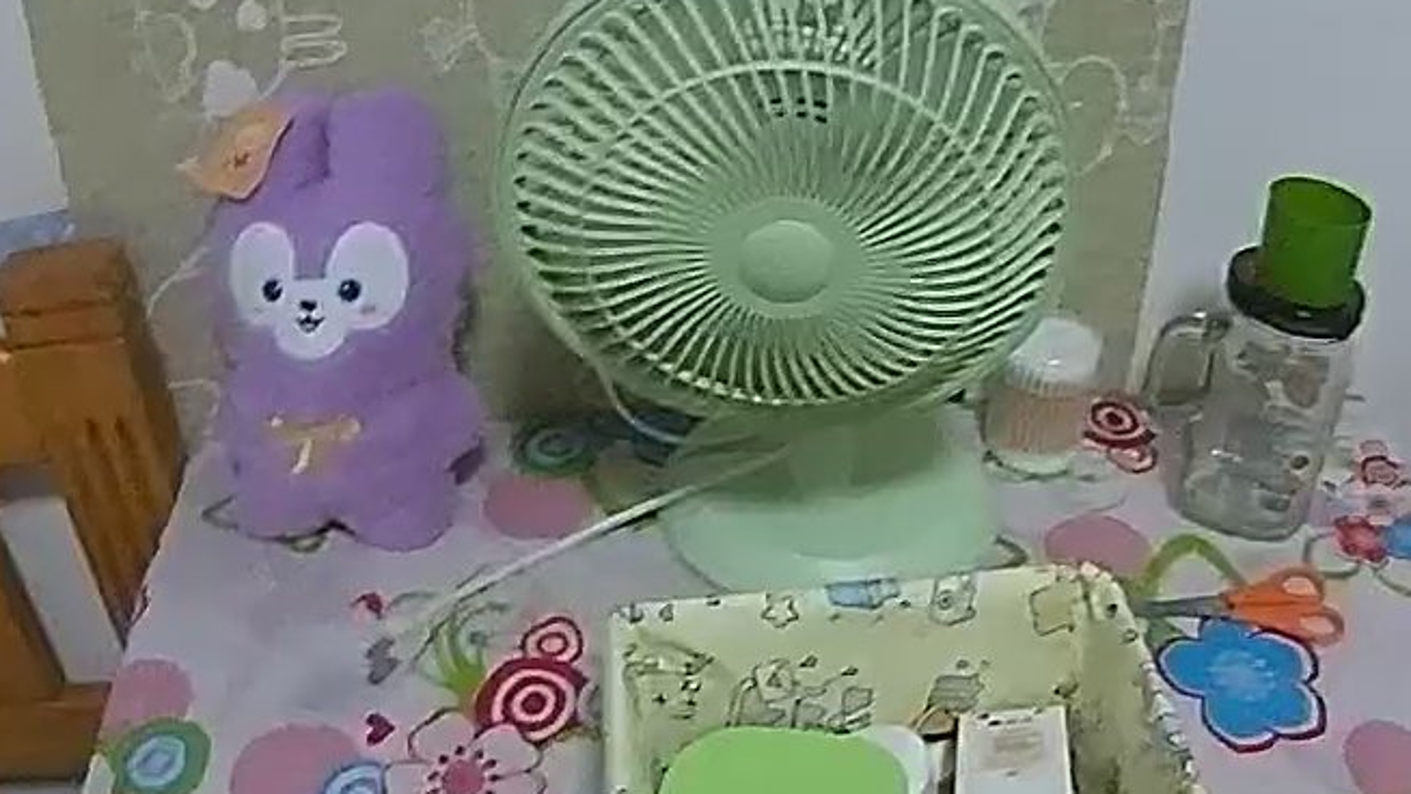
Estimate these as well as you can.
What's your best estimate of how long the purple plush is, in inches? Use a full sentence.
The overall length of the purple plush works out to 8.5 inches.
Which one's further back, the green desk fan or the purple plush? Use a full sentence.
Looking at the green desk fan and the purple plush, the one further back is the purple plush.
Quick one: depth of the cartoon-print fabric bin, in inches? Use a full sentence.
Along the camera's viewing axis, the cartoon-print fabric bin is 20.0 inches out.
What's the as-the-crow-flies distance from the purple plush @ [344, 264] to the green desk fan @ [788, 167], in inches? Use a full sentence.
distance from the purple plush @ [344, 264] to the green desk fan @ [788, 167] is roughly 10.2 inches
